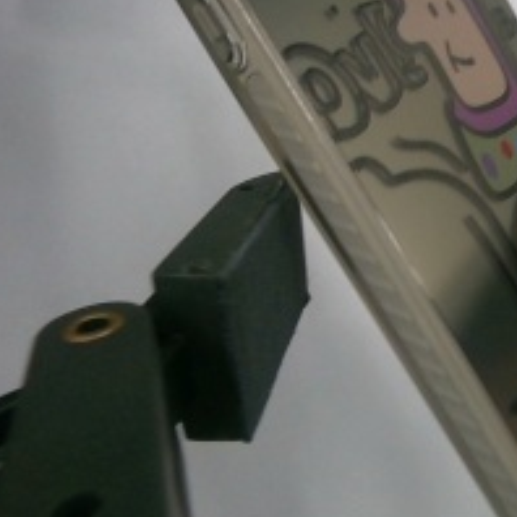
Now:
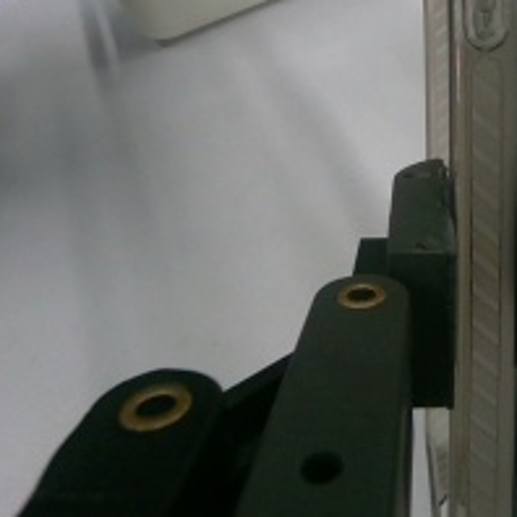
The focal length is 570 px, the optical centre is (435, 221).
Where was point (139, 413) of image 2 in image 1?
on the gripper
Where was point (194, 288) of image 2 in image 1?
[95, 255]
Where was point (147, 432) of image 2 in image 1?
on the gripper
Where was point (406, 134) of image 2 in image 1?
hidden
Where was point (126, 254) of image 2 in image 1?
[14, 191]
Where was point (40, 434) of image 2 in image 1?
out of view
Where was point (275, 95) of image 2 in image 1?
hidden
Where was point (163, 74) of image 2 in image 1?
out of view
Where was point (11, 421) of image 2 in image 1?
out of view
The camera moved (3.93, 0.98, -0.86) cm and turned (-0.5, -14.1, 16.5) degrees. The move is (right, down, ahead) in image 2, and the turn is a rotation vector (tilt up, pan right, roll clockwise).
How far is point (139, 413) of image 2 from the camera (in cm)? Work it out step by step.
Match in image 1: it moves with the camera, so can't triangulate
Estimated depth ~ 5.8 cm
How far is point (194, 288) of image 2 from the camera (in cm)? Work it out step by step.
Match in image 1: (95, 255)
Lens distortion: small
With the camera's turn undone = (95, 255) rotated by (0.5, 14.1, -16.5) degrees = (282, 314)
Parallax in x = 282 - 194 = 88 px
Pixels from centre = 282 - 435 = -153 px
Depth = (focal length * move right - pixels from centre * move ahead) / parallax = (570 * 3.93 - (-153) * (-0.86)) / 88 = (2240.1 - 131.58) / 88 = 2108.52 / 88 = 24.0 cm
